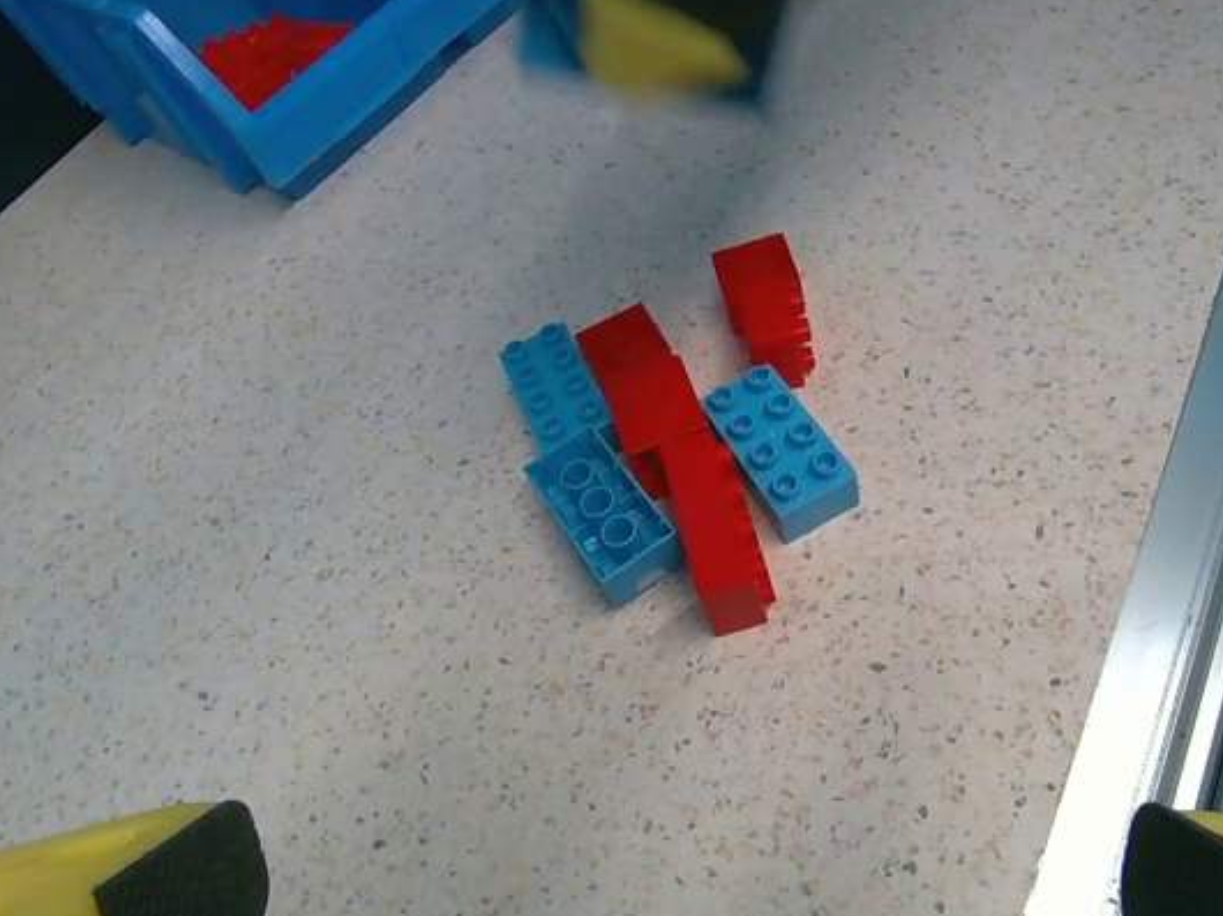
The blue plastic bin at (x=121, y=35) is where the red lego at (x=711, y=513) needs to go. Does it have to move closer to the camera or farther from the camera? farther
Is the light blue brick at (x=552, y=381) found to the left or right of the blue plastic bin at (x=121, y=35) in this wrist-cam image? right
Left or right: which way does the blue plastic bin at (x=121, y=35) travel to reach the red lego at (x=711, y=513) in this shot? right
